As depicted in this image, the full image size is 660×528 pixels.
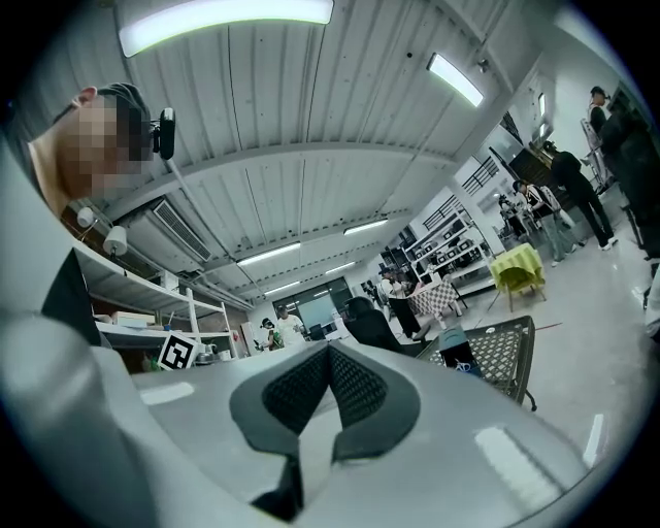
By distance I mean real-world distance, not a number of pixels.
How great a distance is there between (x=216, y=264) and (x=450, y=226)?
5.170 meters

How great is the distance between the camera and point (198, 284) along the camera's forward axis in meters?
2.406

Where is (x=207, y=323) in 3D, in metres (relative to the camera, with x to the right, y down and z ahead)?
(-2.254, 1.098, 2.341)

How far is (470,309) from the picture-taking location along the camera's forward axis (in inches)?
88.76

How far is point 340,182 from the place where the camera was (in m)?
2.352

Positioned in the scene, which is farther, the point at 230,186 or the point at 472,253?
the point at 472,253

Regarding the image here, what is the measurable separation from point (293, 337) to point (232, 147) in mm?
2806

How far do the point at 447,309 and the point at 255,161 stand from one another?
441.7cm

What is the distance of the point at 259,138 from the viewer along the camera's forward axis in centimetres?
126.2

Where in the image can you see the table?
[495, 351]

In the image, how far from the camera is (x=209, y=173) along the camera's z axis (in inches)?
46.05

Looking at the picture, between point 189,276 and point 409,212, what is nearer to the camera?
point 189,276

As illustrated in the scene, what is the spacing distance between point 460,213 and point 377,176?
2.108 m

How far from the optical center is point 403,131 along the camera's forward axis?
1738 mm

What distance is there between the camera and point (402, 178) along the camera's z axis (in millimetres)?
2635

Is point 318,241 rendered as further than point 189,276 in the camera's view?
Yes

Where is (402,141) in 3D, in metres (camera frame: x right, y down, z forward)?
(1.135, -1.903, 1.918)

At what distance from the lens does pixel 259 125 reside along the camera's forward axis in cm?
113.7
